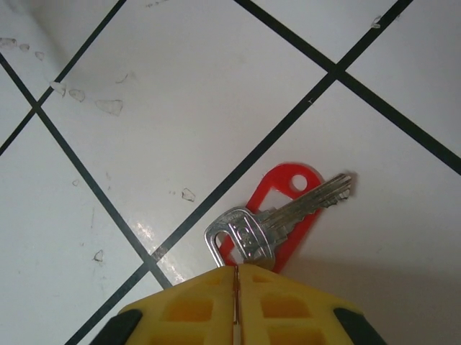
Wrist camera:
For alignment with the silver key at pixel 253,233, what lateral step should the arm take? Use cm. Tell me briefly.
=> It's 0.6 cm right.
What distance along the pointing axis separates the jaws from the silver key at pixel 253,233? Use cm. Tell me briefly.
=> Close to 1.1 cm.
How should I move — left/right, up/down — so the gripper aims at the red tag at pixel 283,185? Use cm. Tell me briefly.
=> That's 1.6 cm right and 2.5 cm up.
After going 3 cm forward, am I still short of the red tag at pixel 283,185? (Y/N)
=> N
